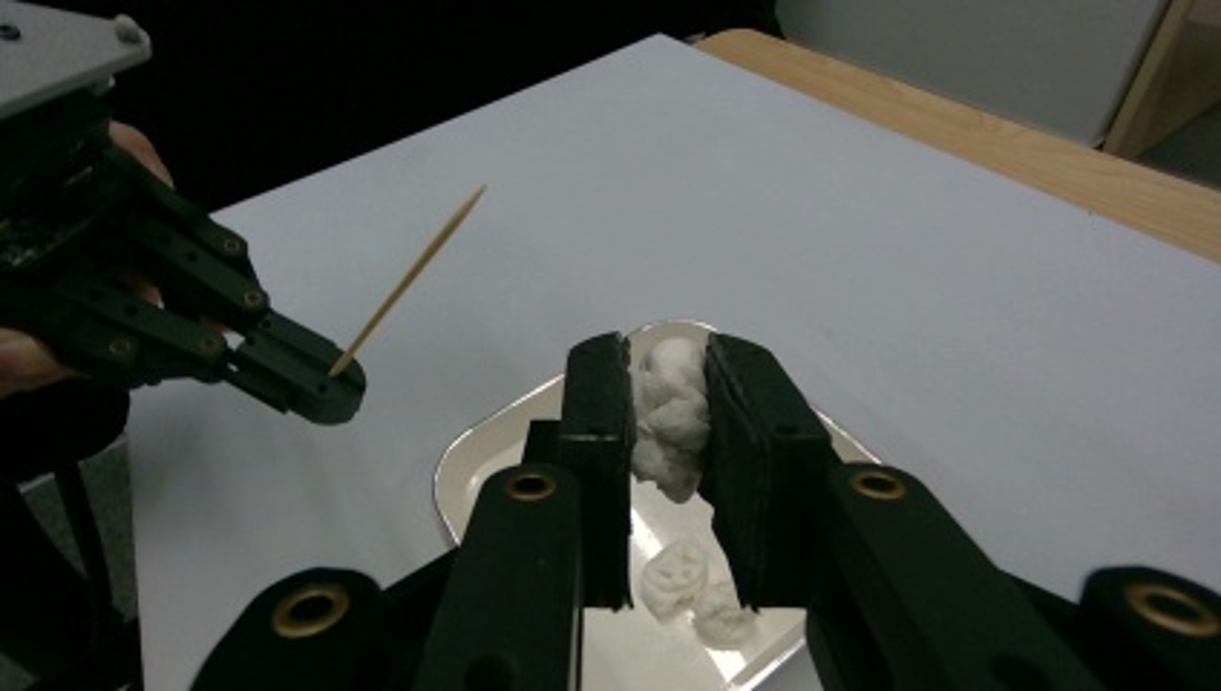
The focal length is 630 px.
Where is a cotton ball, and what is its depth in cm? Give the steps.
Pixel: (724, 620)
Endpoints: (703, 594), (742, 643)
Span in pixels = √((742 − 703)² + (643 − 594)²) = 63 px
Actual span ≈ 2.1 cm
Depth = focal length × actual span ÷ span in pixels = 630 × 2.1 ÷ 63 = 21.0 cm
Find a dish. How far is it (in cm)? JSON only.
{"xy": [646, 655], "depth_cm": 21.8}
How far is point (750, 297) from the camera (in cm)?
33.6
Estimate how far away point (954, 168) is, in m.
0.39
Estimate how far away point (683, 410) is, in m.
0.10
